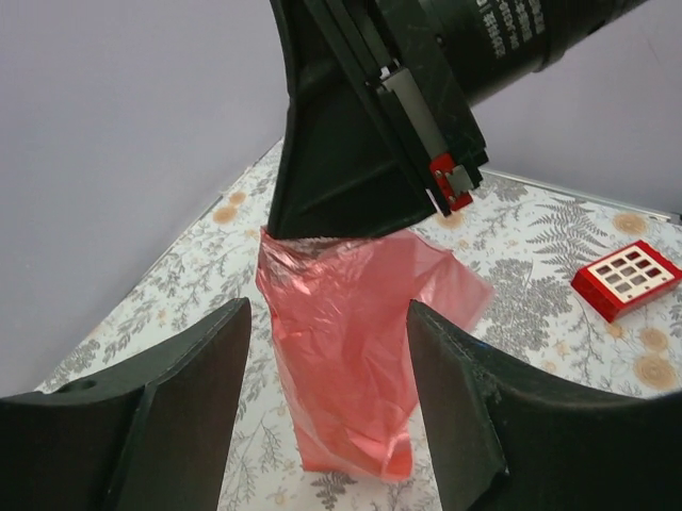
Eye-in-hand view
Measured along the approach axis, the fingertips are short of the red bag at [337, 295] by 0.8 inches.
